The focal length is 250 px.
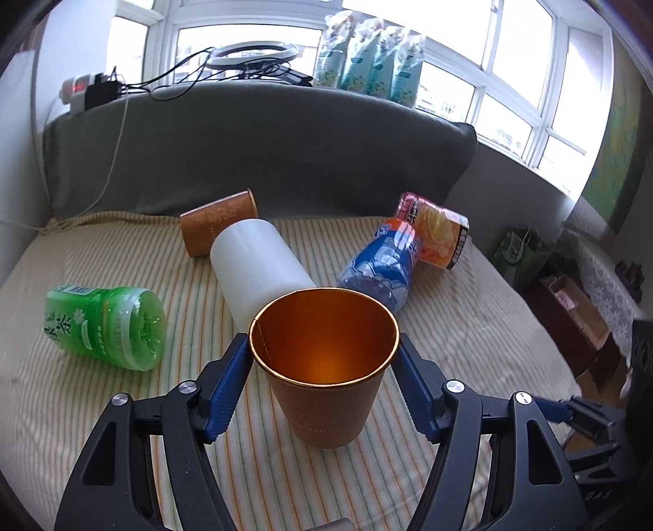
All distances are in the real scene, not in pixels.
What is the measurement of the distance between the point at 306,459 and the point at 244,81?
1.442ft

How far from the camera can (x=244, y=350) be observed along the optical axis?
103 mm

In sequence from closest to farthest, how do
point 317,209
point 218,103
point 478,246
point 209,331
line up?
point 209,331
point 218,103
point 317,209
point 478,246

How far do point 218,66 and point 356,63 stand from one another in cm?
32.1

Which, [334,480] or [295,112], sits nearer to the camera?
[334,480]

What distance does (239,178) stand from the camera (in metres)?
0.36

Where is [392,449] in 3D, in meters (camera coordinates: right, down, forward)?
(0.053, 0.132, 0.149)

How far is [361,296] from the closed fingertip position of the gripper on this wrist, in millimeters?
30

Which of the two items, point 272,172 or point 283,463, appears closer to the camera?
point 283,463

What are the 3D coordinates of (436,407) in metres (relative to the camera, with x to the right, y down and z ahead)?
(0.037, 0.044, 0.066)

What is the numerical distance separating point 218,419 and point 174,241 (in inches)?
11.06

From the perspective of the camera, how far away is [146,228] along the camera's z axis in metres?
0.29

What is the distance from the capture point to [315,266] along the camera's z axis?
0.967ft

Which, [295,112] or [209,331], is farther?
[295,112]

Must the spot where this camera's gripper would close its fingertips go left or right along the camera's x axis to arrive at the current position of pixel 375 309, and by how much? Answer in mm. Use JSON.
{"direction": "right", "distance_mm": 28}

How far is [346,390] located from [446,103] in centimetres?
149.7

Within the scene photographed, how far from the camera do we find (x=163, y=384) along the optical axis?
6.15 inches

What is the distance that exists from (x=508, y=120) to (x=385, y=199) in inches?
59.69

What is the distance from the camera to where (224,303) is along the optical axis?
0.757 ft

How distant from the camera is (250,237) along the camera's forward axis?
0.20 m

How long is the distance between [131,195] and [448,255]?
19.05 inches

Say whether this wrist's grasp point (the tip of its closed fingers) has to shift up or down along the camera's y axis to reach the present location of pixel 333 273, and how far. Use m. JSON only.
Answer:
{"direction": "up", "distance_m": 0.033}

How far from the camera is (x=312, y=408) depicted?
9.6 centimetres

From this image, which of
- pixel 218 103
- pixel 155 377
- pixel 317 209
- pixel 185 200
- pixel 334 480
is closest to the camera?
pixel 334 480

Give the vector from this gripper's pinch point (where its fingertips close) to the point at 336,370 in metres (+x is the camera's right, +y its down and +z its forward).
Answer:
(0.009, 0.028, 0.020)

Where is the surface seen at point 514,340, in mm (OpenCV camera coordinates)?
(243, 87, 239)

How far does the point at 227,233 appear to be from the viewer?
20.7 cm
